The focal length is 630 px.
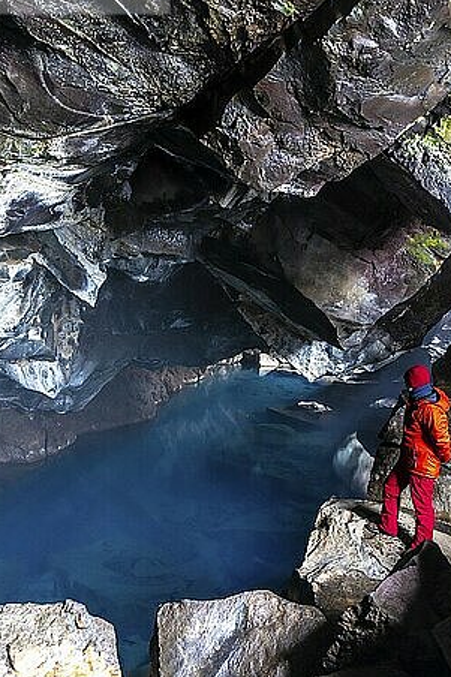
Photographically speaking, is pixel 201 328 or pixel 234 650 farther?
pixel 201 328

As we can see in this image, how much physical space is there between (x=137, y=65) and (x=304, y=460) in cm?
1437

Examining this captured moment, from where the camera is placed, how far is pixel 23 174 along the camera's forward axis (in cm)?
569

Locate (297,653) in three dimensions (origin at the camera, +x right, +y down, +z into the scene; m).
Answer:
(0.67, 2.92, 5.69)

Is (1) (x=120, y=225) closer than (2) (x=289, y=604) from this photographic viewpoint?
No

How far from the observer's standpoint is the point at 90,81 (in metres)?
4.39

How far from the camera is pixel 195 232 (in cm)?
932

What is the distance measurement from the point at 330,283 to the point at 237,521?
25.7 feet

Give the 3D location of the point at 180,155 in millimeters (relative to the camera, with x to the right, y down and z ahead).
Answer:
(-474, -1946, 6703)

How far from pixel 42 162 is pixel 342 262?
4.10 metres

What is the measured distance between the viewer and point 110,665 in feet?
12.8

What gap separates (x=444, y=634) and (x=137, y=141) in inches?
193

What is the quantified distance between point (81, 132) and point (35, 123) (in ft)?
1.33

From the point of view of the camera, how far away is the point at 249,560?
486 inches

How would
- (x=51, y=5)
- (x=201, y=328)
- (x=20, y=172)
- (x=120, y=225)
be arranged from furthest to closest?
(x=201, y=328), (x=120, y=225), (x=20, y=172), (x=51, y=5)

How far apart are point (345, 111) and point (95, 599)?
1007cm

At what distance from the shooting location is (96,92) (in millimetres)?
4491

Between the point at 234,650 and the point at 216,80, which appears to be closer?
the point at 216,80

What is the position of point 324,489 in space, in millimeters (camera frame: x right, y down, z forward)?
(2476, 3769, 15486)

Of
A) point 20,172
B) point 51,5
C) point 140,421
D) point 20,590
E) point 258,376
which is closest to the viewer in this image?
point 51,5

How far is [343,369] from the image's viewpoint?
37.0 feet

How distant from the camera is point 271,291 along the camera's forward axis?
933cm

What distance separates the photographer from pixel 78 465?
17097 mm
